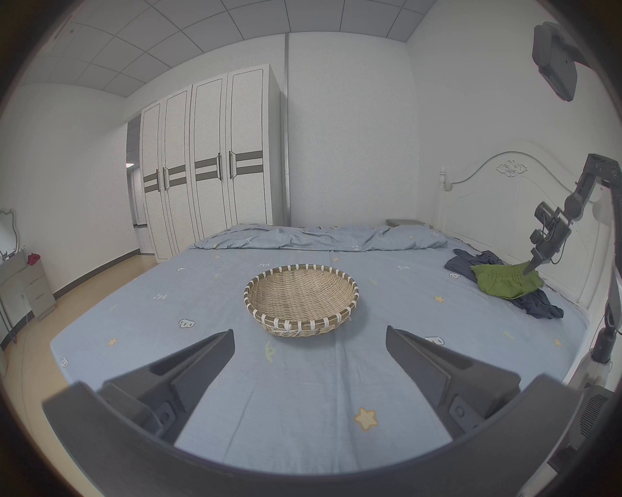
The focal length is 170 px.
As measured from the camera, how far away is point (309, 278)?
536mm

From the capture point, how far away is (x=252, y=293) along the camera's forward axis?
431 mm

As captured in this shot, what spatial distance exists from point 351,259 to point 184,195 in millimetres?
1629

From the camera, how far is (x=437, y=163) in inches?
50.43

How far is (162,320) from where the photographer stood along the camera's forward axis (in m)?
0.35

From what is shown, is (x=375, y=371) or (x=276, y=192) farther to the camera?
(x=276, y=192)

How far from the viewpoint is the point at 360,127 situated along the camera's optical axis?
1.57 metres

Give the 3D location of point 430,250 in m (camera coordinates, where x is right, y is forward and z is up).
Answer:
(0.704, 0.864, -0.011)

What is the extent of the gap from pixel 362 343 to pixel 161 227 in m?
2.13

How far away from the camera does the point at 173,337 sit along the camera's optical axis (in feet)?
1.01

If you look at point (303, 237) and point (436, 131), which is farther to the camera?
point (436, 131)

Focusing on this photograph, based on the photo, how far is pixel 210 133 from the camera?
1.17m

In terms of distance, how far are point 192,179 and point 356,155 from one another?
170.2cm

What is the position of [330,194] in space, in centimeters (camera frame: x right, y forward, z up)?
(22.1, 182.7, 61.0)

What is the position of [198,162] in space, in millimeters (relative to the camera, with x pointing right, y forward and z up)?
(-1018, 1252, 784)

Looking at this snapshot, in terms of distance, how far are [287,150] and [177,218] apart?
1.37 meters

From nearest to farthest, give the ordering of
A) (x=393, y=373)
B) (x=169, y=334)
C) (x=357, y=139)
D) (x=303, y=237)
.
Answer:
(x=393, y=373) < (x=169, y=334) < (x=303, y=237) < (x=357, y=139)

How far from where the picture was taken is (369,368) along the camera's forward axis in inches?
10.44

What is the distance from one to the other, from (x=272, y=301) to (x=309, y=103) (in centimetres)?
204.2

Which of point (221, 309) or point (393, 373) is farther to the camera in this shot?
point (221, 309)

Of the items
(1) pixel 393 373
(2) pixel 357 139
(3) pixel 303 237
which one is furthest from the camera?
(2) pixel 357 139

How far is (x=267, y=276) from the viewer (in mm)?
494

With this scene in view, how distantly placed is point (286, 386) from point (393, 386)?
0.18 meters
